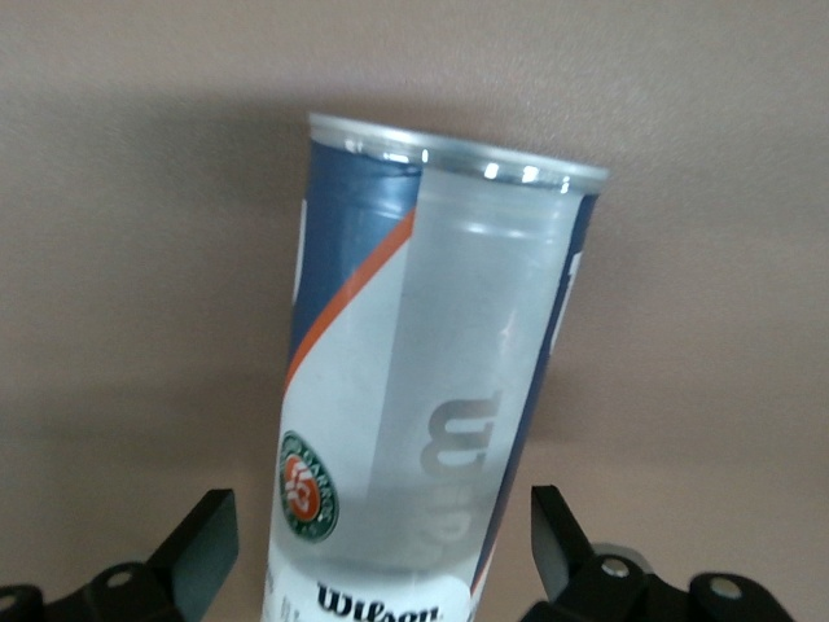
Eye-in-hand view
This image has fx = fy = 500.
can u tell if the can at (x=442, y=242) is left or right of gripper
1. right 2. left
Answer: 1
